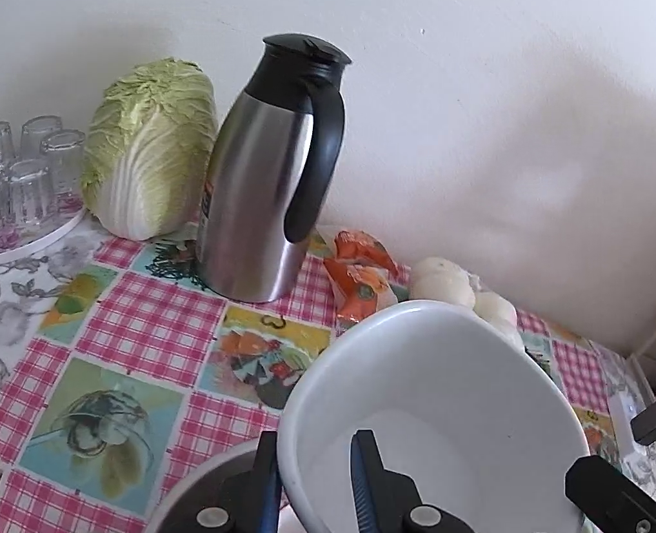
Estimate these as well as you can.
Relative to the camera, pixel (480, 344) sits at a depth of 155 millimetres.
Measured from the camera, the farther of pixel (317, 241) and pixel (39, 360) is pixel (317, 241).
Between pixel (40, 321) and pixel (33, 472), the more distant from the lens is pixel (40, 321).
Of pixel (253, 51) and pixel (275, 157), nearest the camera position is pixel (275, 157).
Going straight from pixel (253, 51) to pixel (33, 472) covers 511 millimetres.
